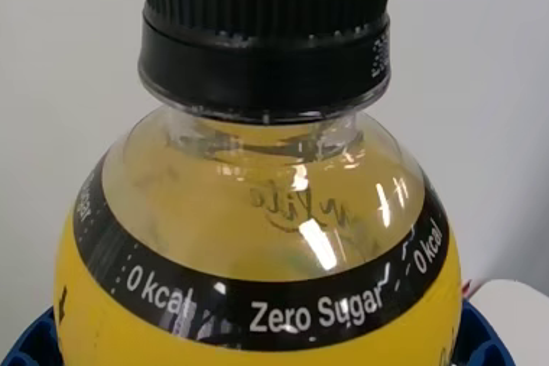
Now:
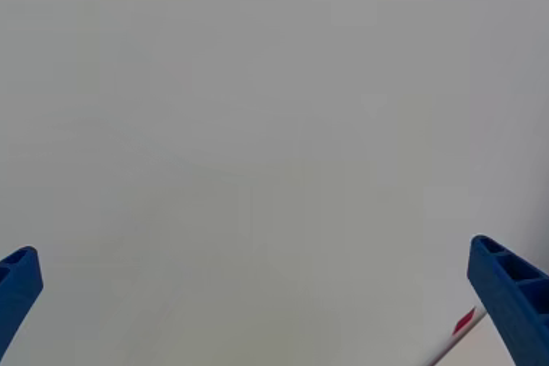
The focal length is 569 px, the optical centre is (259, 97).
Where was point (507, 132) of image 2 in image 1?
[499, 114]
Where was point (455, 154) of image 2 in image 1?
[449, 137]
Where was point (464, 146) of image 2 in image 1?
[457, 129]
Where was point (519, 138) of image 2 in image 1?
[511, 119]
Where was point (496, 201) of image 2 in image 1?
[489, 180]
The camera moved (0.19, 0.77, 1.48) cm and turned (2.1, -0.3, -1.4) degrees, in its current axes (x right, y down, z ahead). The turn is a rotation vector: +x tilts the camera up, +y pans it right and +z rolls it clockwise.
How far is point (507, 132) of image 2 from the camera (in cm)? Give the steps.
Match in image 1: (499, 114)
Lens distortion: small
Corrected for the turn = (499, 114) rotated by (-2.1, 0.3, 1.4) degrees = (502, 141)
Parallax in y = 141 - 132 = 9 px, too small to triangulate
Depth ~ 45.7 cm
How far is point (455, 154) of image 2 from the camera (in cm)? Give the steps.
Match in image 1: (449, 137)
Lens distortion: small
Corrected for the turn = (449, 137) rotated by (-2.1, 0.3, 1.4) degrees = (452, 163)
Parallax in y = 163 - 154 = 9 px, too small to triangulate
Depth ~ 41.0 cm
